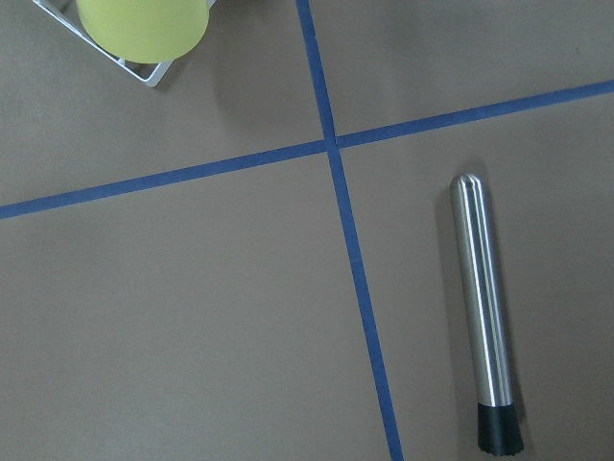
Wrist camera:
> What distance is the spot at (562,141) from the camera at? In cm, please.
35.1 centimeters.
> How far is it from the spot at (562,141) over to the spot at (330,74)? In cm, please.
19.0 centimeters.
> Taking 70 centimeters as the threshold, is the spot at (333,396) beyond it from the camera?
No.
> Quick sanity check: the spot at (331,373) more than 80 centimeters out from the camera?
No.
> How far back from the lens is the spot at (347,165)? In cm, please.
35.1 centimeters.
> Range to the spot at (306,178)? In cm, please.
35.1 centimeters.
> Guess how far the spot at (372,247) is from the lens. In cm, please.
35.2 centimeters.
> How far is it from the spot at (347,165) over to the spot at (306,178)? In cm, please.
3.4 centimeters.
